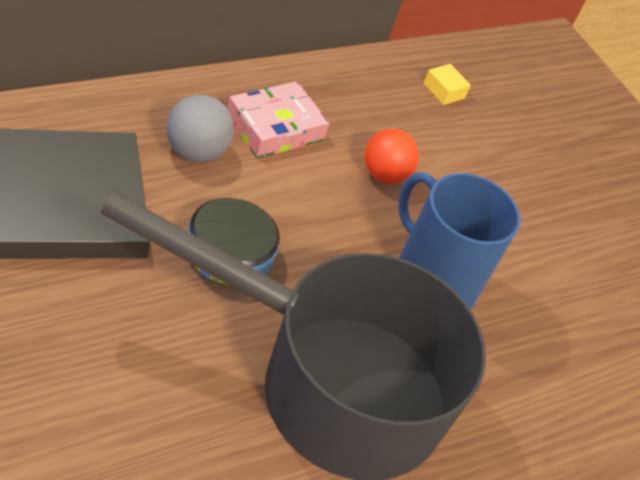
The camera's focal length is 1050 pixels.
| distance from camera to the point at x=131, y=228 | 84.1 centimetres. |
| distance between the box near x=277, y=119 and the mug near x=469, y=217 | 22.7 centimetres. |
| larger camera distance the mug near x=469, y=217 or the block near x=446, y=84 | The block. |
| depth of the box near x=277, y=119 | 109.0 centimetres. |
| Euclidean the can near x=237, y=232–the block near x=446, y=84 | 37.3 centimetres. |
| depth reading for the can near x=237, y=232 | 96.5 centimetres. |
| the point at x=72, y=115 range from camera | 105.9 centimetres. |
